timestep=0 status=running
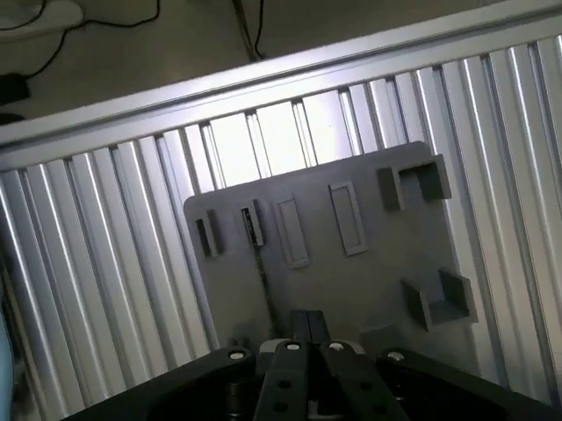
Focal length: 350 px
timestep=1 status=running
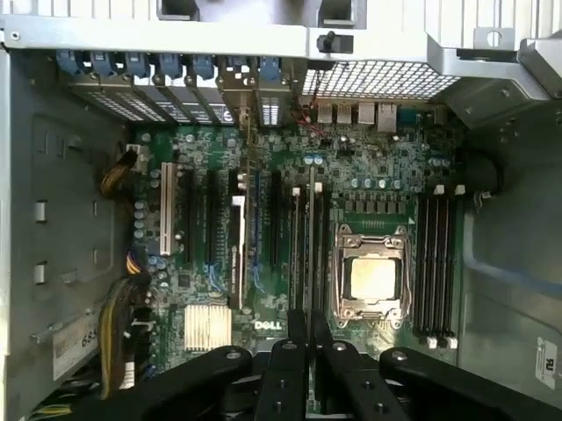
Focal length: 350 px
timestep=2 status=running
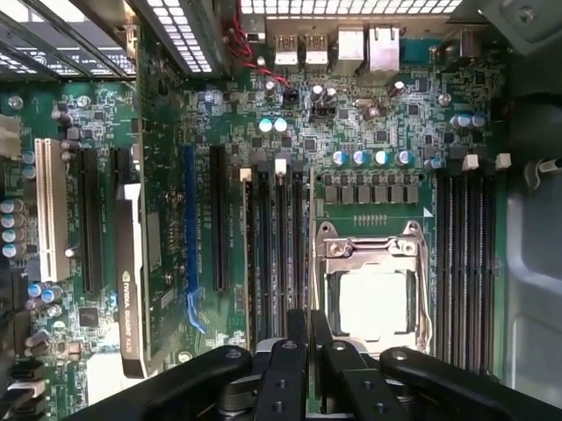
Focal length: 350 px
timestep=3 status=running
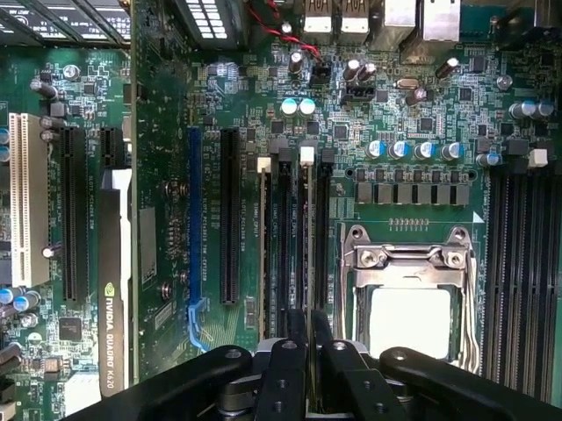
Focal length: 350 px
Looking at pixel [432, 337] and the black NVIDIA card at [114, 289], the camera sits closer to the black NVIDIA card at [114, 289].
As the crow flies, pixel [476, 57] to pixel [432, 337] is 15.0 centimeters.
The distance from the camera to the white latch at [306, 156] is 16.2 centimeters.
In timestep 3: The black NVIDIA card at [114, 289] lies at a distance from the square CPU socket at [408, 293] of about 14.1 centimeters.
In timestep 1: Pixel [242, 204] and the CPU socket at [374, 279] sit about 15.5 centimeters from each other.
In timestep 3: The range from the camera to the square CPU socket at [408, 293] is 18.2 centimeters.
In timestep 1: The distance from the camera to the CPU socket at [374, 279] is 33.3 centimeters.
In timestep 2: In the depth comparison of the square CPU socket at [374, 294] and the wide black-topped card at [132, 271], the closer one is the wide black-topped card.
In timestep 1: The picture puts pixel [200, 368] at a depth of 9.2 centimeters.
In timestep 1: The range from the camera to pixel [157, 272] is 33.4 centimeters.
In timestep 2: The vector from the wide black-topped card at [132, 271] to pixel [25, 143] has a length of 13.4 centimeters.
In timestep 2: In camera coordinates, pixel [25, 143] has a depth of 21.4 centimeters.
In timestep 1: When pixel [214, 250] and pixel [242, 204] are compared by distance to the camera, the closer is pixel [242, 204].
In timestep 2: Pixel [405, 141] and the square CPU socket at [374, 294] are 10.0 centimeters apart.
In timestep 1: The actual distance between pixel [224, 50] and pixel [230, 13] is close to 19.8 centimeters.
